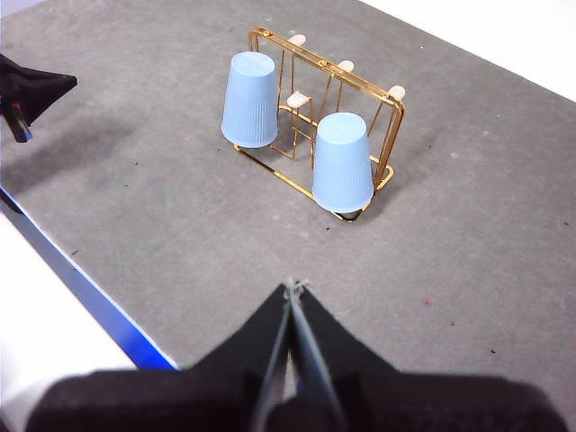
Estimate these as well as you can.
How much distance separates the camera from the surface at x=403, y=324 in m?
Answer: 0.49
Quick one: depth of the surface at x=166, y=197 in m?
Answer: 0.57
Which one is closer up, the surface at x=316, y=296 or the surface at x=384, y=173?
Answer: surface at x=316, y=296
